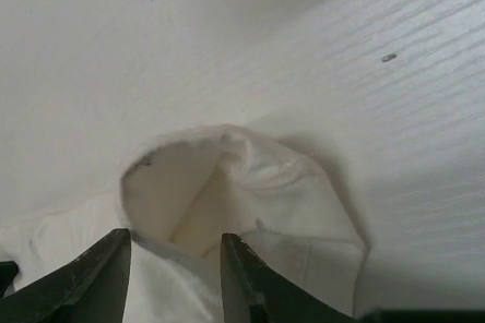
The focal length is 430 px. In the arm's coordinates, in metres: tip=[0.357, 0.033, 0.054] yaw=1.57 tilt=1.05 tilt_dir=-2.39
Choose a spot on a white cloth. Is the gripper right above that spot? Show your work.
White cloth: at (202, 184)
Going straight down, the gripper lands at: (240, 229)
Error right in the picture: about -0.014 m
Error up in the picture: about 0.016 m
Picture right, in the arm's axes = (cos(yaw), sin(yaw)) = (cos(1.57), sin(1.57)) = (0.001, 1.000)
Picture up, in the arm's axes = (-sin(yaw), cos(yaw)) = (-1.000, 0.001)
Move = error right * picture right + error up * picture up = -0.014 * (0.001, 1.000) + 0.016 * (-1.000, 0.001) = (-0.016, -0.014) m
Goal = tip + move = (0.357, 0.033) + (-0.016, -0.014) = (0.341, 0.019) m
Distance to move = sqrt((-0.016)^2 + (-0.014)^2) = 0.021 m
Lined up (within 0.02 m)? 0.021 >= 0.02, so no
